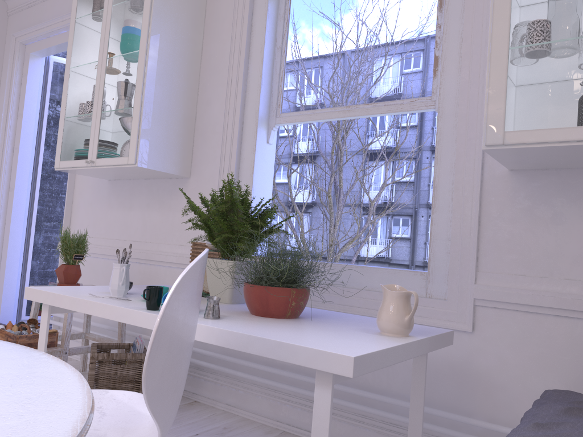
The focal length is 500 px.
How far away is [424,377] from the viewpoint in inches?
69.5

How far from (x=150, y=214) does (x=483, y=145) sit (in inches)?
85.8

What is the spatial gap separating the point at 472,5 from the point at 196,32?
163 cm

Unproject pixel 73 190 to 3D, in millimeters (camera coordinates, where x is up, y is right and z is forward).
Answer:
(204, -1611, 3736)

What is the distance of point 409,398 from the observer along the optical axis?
2.13m

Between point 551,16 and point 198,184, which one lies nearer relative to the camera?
point 551,16

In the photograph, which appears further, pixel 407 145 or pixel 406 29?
pixel 407 145

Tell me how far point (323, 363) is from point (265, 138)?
6.06 feet

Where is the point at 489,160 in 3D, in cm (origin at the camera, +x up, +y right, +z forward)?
(23, 79, 203)

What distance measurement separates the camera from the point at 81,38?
3140mm

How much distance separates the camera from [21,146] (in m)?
4.40

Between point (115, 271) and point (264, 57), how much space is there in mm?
1519

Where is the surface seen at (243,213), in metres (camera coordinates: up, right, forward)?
(0.02, -0.20, 2.08)

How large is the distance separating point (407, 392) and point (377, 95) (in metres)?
1.41

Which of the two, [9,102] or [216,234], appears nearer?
[216,234]

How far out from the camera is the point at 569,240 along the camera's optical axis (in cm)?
184

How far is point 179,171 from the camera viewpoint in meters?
2.96

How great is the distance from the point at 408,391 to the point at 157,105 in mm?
1965

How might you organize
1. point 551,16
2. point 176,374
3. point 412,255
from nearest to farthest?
point 176,374, point 551,16, point 412,255

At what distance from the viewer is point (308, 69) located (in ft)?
9.12

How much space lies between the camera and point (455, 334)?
80.3 inches

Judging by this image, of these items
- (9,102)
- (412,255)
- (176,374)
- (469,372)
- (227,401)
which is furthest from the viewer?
(412,255)

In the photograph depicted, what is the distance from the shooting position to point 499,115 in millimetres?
1639
